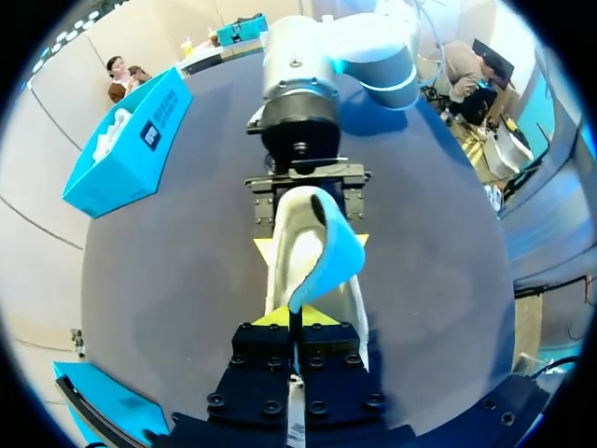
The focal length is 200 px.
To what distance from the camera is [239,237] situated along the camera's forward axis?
26.3 cm

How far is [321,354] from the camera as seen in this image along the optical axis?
7.1 centimetres

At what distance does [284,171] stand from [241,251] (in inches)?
4.81

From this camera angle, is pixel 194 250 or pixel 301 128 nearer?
pixel 301 128

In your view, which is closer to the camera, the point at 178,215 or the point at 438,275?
the point at 438,275

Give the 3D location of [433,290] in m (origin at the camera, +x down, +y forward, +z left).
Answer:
(0.082, 0.206, -0.180)

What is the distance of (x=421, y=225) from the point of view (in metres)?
0.240

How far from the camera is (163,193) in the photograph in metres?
0.314

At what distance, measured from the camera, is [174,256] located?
0.864 ft

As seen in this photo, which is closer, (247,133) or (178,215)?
(247,133)

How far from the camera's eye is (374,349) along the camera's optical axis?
192 mm

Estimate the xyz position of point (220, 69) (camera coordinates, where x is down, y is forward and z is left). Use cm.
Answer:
(-60.9, 52.9, 29.2)

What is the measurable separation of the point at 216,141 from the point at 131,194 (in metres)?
0.215

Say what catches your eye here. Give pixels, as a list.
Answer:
- curled blue insole [329, 259]

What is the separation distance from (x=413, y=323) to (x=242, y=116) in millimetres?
482

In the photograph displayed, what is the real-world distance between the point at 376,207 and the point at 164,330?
0.364 meters

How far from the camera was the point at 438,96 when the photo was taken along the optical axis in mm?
1142

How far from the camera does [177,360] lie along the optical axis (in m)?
0.202
